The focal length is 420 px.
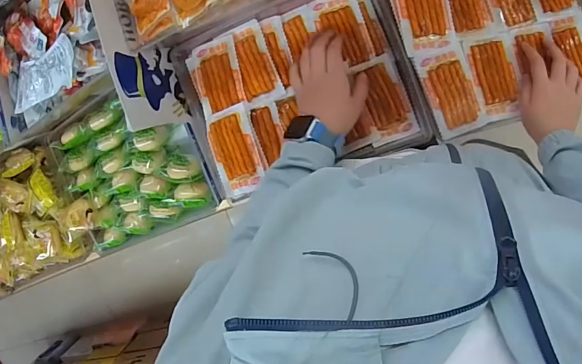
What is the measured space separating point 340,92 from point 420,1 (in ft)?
0.544

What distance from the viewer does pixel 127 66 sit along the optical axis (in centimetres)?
50.1

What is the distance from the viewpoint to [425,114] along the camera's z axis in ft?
1.795

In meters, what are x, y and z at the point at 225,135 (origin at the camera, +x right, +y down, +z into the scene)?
(-0.092, -0.065, 0.584)

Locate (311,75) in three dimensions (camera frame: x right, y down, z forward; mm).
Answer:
(24, -138, 535)

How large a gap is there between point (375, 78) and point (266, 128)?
0.549 ft

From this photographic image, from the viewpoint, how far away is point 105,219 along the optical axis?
70.0 centimetres

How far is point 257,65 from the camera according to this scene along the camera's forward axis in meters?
0.575

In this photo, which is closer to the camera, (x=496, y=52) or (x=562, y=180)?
(x=562, y=180)

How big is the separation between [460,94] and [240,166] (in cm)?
31.5

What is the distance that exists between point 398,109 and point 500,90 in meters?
0.148

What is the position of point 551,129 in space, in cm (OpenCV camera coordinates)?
(34.4, -7.9, 48.6)

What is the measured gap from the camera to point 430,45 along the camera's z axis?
52.0cm

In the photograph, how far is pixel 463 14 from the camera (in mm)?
506

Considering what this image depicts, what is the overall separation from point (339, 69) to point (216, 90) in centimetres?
17.7

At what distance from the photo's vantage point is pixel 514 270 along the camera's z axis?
20.1 centimetres

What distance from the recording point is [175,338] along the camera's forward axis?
0.885ft

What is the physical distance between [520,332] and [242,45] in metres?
0.512

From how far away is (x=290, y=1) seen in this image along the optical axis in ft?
1.855
